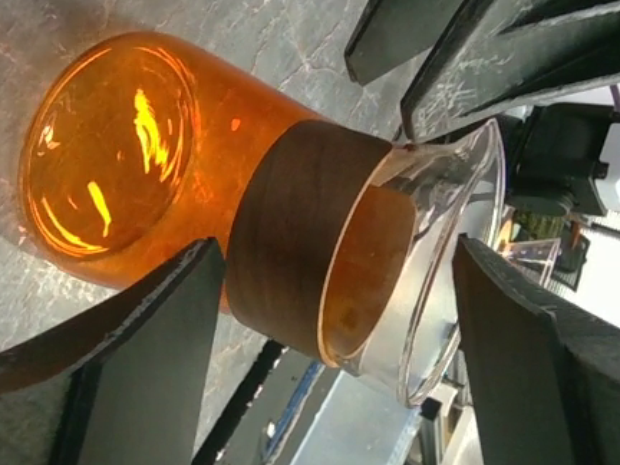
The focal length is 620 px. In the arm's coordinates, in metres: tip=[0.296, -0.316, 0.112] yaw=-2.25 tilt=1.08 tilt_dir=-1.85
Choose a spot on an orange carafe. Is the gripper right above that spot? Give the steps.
Orange carafe: pixel (157, 127)
Going straight down, the gripper lands at: (295, 234)
Offset right in the image ≈ 0.013 m (measured parallel to the ground, though from here the point appears left of the landing spot)
Offset up in the image ≈ 0.011 m
Image right, in the arm's axes = (cos(yaw), sin(yaw)) = (cos(-2.25), sin(-2.25)) = (-0.628, -0.778)
Image up, in the arm's axes = (-sin(yaw), cos(yaw)) = (0.778, -0.628)
Move = offset right × image right + offset up × image up = 0.013 × (-0.628, -0.778) + 0.011 × (0.778, -0.628) = (0.000, -0.017) m
New position = tip + move = (0.296, -0.316) + (0.000, -0.017) = (0.296, -0.333) m
Distance to move = √(0.000² + (-0.017)²) = 0.017 m
Lined up (within 0.02 m)? 0.017 < 0.02, so yes
